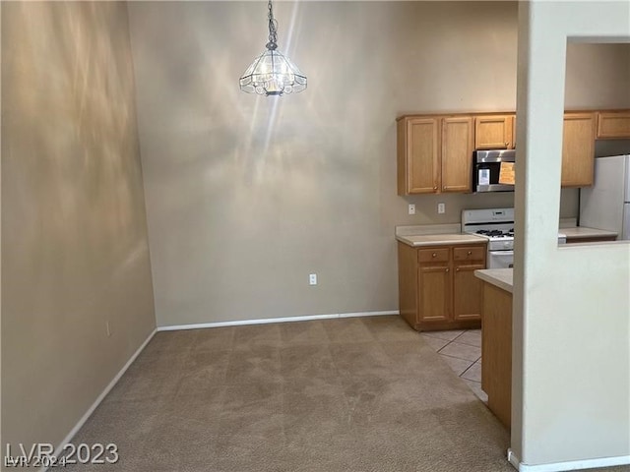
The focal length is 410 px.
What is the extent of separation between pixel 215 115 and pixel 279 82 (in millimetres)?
1334

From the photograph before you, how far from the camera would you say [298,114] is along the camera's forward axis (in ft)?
14.2

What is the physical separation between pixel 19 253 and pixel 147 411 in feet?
4.48

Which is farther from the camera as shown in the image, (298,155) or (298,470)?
(298,155)

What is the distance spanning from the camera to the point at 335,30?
4289 mm

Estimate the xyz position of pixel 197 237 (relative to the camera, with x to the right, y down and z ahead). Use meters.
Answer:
(-1.28, 0.02, 4.39)

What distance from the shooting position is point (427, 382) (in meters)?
3.06

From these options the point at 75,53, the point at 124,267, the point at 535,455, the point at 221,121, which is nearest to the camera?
the point at 535,455

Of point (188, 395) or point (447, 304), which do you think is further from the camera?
point (447, 304)

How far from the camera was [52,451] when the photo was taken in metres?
2.28

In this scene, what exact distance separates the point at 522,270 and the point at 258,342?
268cm

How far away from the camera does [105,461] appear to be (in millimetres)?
2279

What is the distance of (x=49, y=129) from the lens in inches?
97.0

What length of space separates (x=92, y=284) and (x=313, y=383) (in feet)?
5.85

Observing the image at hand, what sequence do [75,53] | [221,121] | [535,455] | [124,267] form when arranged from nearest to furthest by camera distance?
[535,455] < [75,53] < [124,267] < [221,121]

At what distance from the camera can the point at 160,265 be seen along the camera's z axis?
4.39 metres

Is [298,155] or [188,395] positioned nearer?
[188,395]

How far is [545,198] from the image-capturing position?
6.18 feet

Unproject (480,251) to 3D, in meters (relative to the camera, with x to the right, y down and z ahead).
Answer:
(1.66, 0.15, 4.07)

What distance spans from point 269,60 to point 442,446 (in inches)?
113

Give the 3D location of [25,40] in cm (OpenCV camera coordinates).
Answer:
(-161, -109, 226)

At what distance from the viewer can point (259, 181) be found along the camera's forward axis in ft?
14.4

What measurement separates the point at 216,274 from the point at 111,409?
1842 millimetres
